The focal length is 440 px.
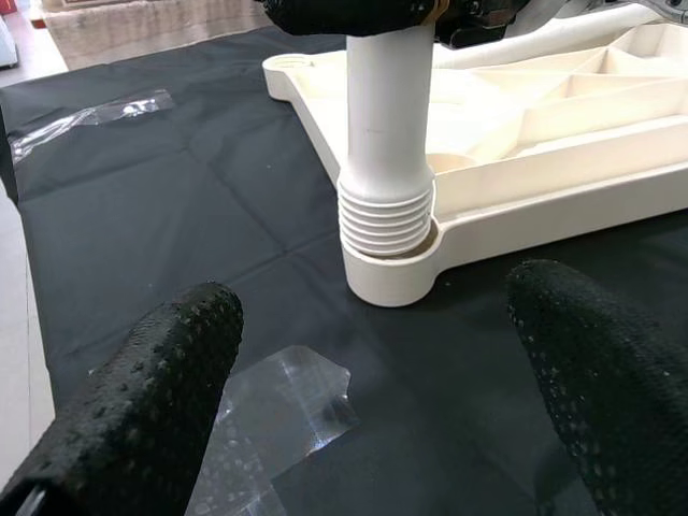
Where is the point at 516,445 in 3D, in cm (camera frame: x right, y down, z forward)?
(7.0, 8.0, 18.7)

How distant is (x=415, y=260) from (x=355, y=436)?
92 millimetres

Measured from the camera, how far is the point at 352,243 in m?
0.235

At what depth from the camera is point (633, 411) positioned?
0.206 ft

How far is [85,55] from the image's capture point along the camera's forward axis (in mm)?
1053

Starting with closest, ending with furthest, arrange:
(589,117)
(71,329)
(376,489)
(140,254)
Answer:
(376,489) → (71,329) → (140,254) → (589,117)

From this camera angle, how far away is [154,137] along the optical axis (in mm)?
438

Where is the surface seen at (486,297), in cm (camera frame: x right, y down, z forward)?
(7.6, 2.3, 25.0)

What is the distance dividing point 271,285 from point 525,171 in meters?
0.167

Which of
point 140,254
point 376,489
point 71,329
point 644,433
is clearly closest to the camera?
point 644,433

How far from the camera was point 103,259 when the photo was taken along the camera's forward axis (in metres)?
0.302

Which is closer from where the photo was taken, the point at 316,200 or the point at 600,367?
the point at 600,367

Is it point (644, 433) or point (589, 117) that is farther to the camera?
point (589, 117)

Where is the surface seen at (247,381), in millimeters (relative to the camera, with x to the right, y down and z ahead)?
(-53, 63, 221)

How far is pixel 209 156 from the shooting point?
399 millimetres

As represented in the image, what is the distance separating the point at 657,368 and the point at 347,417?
159 millimetres

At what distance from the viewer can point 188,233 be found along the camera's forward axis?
0.316 m

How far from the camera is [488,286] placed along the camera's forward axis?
0.256 meters

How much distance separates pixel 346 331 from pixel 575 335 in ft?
0.564

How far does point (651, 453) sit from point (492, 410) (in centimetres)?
14.8

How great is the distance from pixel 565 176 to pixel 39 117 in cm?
55.9

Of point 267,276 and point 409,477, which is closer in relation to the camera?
point 409,477

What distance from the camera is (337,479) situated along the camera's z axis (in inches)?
7.15
